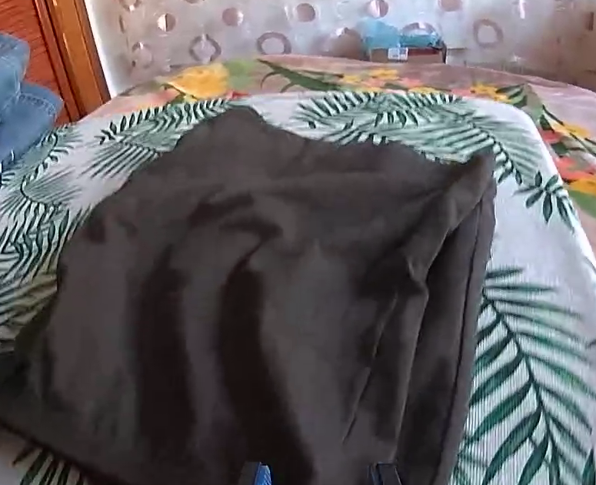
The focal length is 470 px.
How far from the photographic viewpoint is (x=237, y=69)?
54.35 inches

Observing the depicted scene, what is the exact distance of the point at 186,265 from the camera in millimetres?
212

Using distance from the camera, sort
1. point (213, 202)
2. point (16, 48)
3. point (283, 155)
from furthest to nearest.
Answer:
point (16, 48) → point (283, 155) → point (213, 202)

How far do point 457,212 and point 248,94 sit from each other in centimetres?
112.5

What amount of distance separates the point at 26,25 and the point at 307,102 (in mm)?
1157

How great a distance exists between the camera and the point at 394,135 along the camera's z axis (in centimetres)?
35.1

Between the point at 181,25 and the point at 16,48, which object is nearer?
the point at 16,48

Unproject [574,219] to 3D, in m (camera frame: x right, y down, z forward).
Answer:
(0.160, -0.022, 0.249)

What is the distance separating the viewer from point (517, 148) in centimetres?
32.5

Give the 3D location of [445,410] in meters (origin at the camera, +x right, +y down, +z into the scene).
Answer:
(0.052, 0.057, 0.153)

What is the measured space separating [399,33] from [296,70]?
2.458 ft

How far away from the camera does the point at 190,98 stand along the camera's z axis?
4.075 feet

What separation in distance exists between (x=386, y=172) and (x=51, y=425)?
0.219 metres

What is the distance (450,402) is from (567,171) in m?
0.840

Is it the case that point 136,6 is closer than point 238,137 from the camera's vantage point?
No

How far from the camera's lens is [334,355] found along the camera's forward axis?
172mm

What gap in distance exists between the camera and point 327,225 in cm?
24.1

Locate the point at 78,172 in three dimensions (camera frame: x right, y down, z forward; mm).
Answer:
(-187, -69, 382)

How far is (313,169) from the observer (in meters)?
0.298

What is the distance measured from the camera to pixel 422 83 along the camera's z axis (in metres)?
1.242

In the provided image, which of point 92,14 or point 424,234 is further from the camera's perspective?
point 92,14

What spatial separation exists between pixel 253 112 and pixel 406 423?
0.284 meters

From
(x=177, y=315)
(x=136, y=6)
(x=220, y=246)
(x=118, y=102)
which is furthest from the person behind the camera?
(x=136, y=6)
